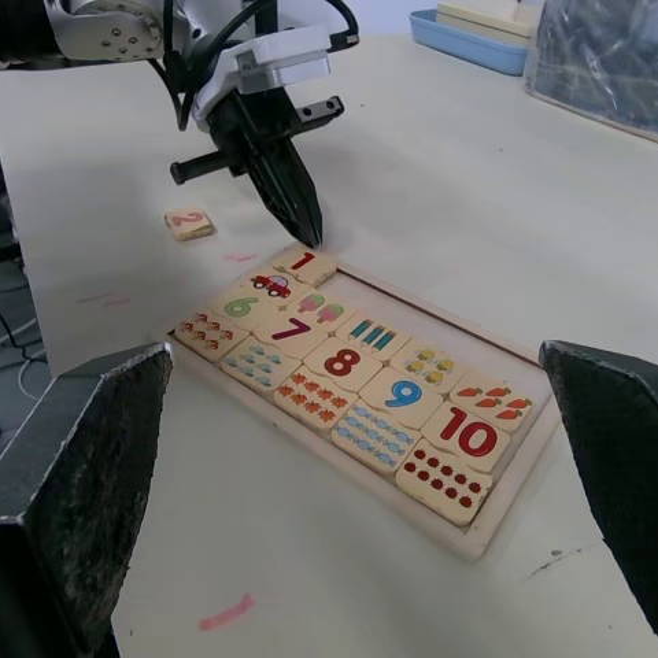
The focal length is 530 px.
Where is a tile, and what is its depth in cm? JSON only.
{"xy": [432, 476], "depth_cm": 22.9}
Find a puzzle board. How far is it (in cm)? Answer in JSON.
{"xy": [402, 376], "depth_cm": 27.3}
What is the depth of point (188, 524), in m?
0.213
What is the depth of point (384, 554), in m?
0.204
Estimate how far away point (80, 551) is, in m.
0.063
